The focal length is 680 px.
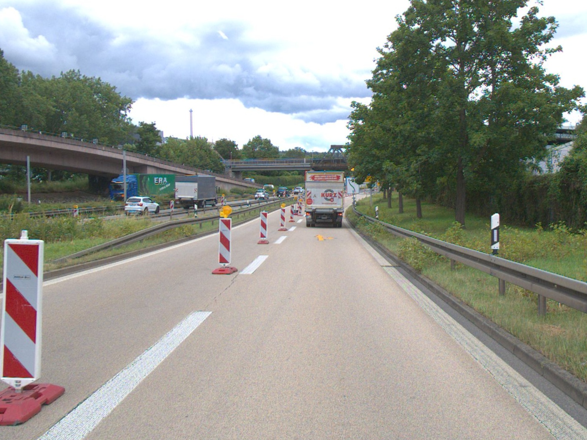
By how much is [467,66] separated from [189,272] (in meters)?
21.7

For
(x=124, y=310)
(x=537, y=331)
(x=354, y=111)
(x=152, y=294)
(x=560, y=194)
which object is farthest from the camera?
(x=354, y=111)

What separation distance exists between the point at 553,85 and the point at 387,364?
25.2m

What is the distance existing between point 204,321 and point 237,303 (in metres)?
1.74

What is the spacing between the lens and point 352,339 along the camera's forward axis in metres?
8.21

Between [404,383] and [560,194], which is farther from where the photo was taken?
[560,194]

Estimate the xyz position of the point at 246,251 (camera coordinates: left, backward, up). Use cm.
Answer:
(164, -2354, -105)

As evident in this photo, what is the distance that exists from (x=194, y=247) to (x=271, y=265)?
24.7 feet

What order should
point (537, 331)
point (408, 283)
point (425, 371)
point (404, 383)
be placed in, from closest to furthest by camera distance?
point (404, 383) → point (425, 371) → point (537, 331) → point (408, 283)

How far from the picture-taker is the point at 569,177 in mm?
25013

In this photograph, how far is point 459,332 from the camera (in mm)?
8636

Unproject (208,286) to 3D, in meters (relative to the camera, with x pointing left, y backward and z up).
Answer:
(1.70, -13.71, -1.27)

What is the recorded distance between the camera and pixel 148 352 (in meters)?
7.48

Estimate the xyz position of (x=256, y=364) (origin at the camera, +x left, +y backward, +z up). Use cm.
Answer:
(38, -689, -140)

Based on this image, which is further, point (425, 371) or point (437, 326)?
point (437, 326)

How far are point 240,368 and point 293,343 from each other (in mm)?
1287

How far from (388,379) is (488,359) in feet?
4.63

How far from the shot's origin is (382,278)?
50.2ft

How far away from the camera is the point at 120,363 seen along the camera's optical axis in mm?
6976

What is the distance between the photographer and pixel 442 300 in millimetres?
11570

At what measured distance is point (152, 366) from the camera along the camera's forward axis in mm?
6870

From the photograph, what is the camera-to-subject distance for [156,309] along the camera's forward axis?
1066 cm

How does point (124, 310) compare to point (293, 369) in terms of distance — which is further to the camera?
point (124, 310)
